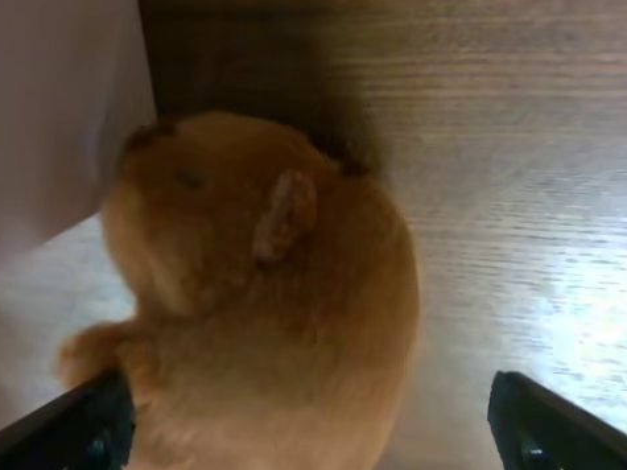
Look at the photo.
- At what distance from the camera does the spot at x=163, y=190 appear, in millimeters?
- ~95 mm.
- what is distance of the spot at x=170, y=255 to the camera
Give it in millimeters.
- ~91 mm.
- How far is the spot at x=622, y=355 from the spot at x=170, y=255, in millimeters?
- ~154 mm.
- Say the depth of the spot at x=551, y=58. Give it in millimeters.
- ~115 mm.
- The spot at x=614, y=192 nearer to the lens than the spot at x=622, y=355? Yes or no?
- Yes.
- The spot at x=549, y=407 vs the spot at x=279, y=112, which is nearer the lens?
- The spot at x=549, y=407.
